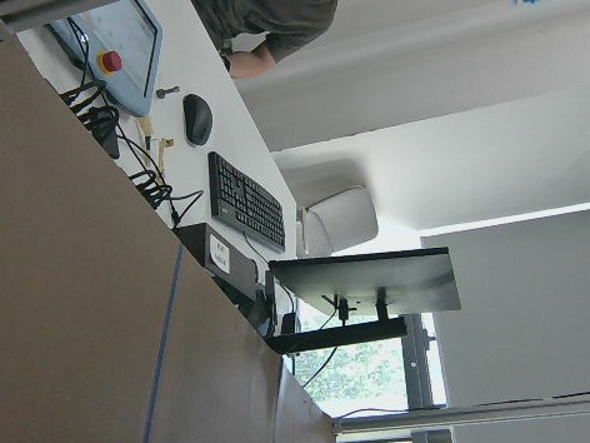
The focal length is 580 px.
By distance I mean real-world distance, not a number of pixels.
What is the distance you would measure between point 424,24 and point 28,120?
2.085m

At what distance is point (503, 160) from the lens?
8.133ft

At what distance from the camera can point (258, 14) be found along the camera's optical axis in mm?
1826

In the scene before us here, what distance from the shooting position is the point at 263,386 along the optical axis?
3.315ft

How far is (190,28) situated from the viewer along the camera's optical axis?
123.3 cm

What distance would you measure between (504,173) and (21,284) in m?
2.363

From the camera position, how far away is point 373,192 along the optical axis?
2652 millimetres

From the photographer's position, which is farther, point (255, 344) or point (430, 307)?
point (430, 307)

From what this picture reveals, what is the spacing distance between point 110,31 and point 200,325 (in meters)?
0.456

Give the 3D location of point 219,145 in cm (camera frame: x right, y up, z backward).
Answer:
(-16.7, 16.8, -127.8)

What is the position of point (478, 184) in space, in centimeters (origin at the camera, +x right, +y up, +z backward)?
(82.0, 16.6, -261.2)

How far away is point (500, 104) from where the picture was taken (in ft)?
7.269

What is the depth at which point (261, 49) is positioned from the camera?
76.21 inches

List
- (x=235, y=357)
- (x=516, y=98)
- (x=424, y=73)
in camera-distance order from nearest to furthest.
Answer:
(x=235, y=357), (x=516, y=98), (x=424, y=73)

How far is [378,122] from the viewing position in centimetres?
235.1

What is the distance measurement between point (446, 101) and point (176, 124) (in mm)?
1484

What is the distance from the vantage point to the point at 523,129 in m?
2.325

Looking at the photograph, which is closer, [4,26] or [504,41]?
[4,26]

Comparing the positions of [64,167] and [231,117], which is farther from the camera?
[231,117]

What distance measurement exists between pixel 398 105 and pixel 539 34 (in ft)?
2.023

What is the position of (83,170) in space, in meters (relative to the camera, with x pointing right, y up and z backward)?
(-0.224, 0.054, -0.610)

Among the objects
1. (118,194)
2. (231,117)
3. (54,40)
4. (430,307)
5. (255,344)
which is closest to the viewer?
(118,194)

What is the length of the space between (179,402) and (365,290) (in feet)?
1.713
